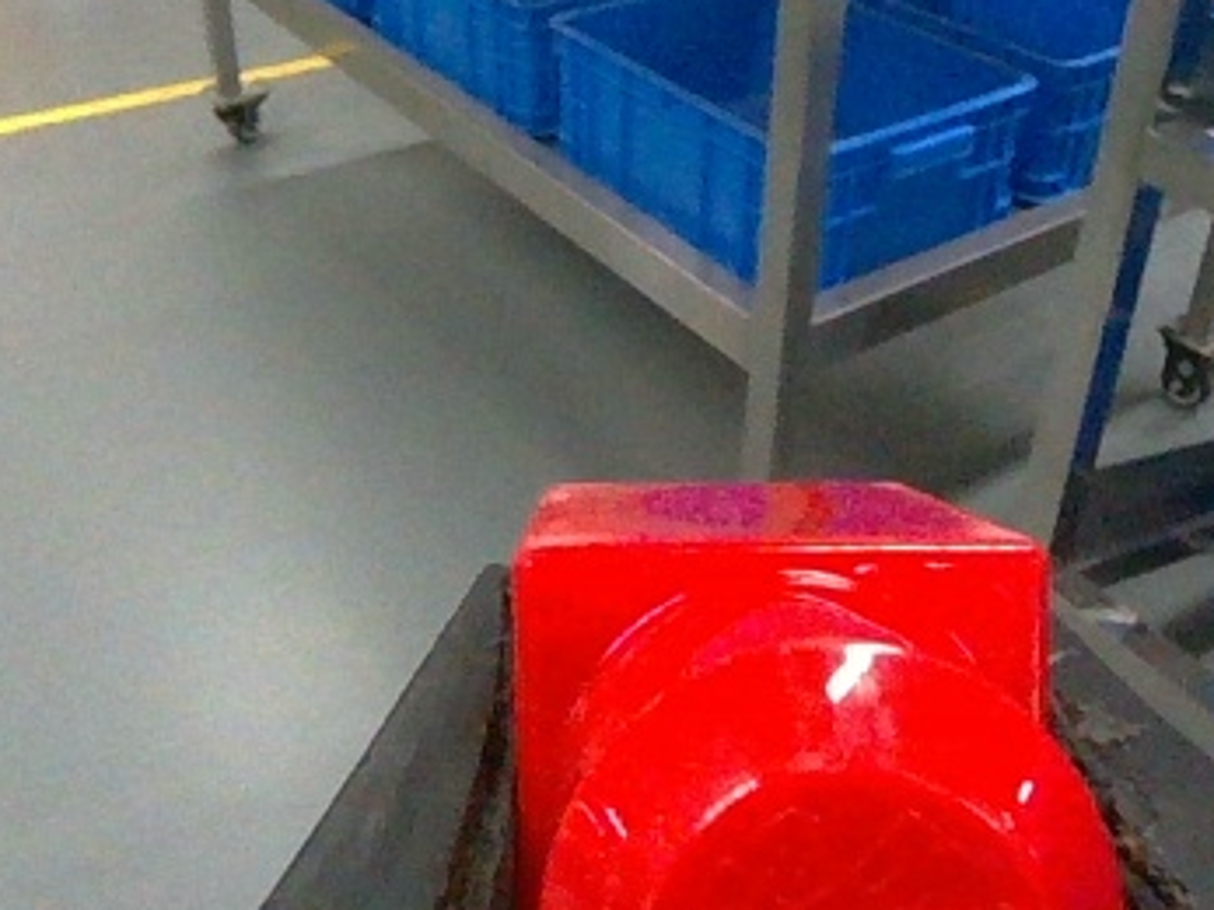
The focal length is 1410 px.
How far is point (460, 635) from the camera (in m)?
0.081
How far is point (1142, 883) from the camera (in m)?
0.071
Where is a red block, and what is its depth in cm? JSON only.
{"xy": [816, 859], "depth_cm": 6.3}
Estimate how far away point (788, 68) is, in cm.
115.6
